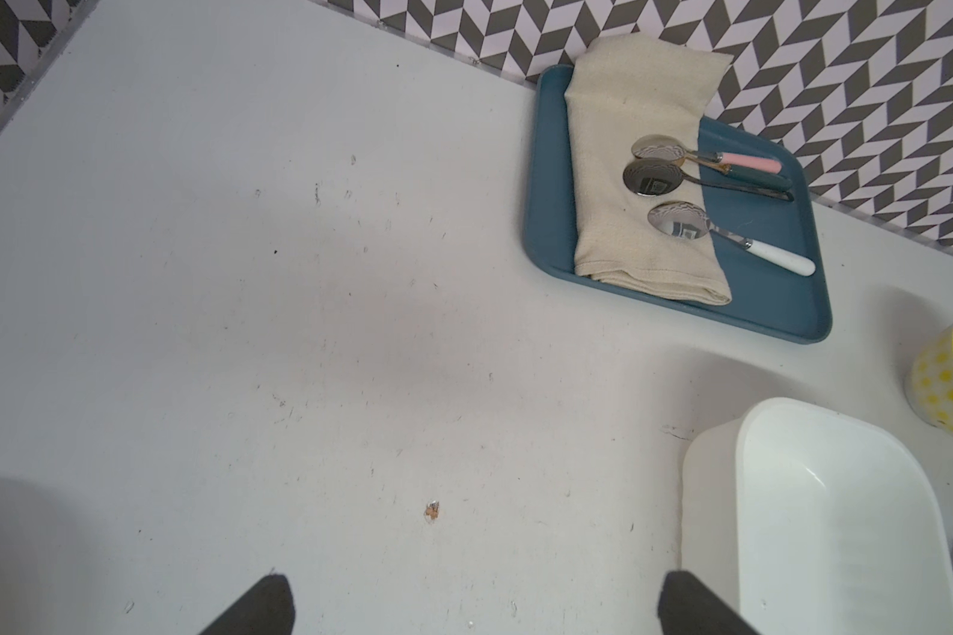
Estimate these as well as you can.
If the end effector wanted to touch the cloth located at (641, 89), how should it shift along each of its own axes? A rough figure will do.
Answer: 8 in right; 5 in up; 15 in forward
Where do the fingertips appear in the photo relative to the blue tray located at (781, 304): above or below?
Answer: below
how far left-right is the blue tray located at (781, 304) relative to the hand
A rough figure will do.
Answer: 13 in right
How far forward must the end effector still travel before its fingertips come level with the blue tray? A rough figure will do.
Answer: 12 in
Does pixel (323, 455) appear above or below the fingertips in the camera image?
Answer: above
